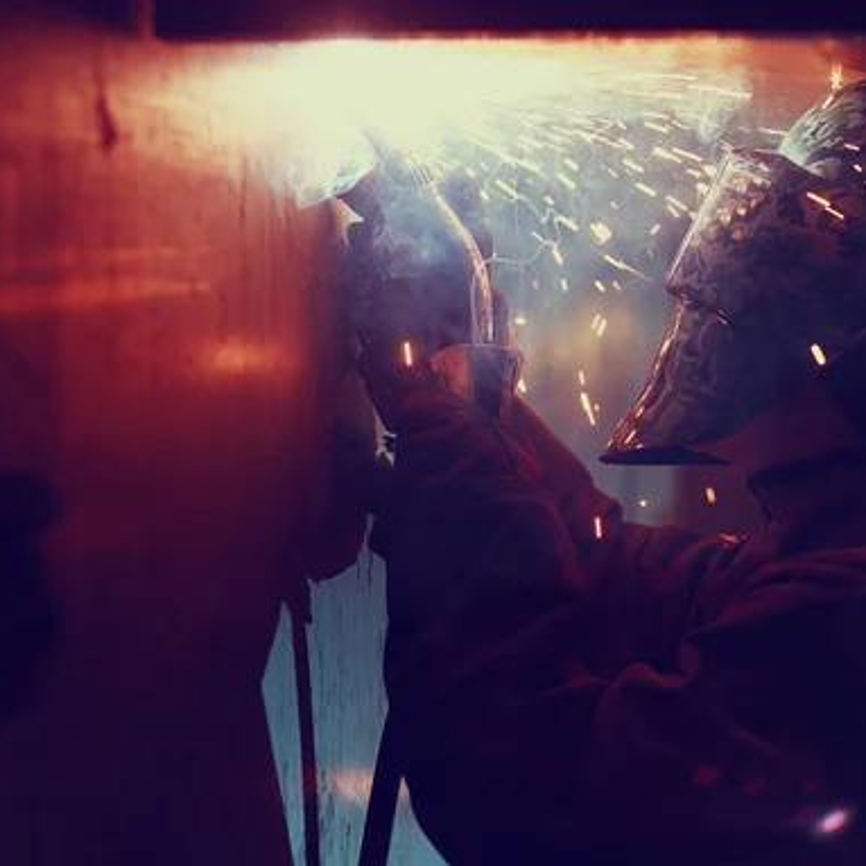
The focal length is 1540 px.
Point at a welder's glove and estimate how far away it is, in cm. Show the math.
Pixel: (405, 265)
Endpoints: (403, 191), (403, 362)
Size in pixels = 362 - 191 = 171 px
Physical size ~ 12.9 cm
Depth = focal length * physical size / size in pixels = 1540 * 12.9 / 171 = 116.2 cm
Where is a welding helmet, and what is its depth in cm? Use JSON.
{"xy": [842, 286], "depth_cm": 109.0}
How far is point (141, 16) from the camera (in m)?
0.83
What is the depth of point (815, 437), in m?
1.13
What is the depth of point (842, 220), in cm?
110.1
